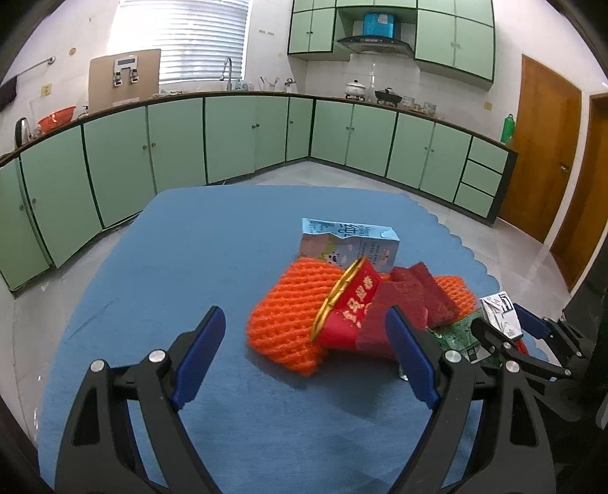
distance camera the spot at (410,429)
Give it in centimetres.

Around 12 cm.

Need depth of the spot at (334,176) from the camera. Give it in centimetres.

218 cm.

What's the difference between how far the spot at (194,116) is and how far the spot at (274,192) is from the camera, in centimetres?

Around 82 cm deeper.

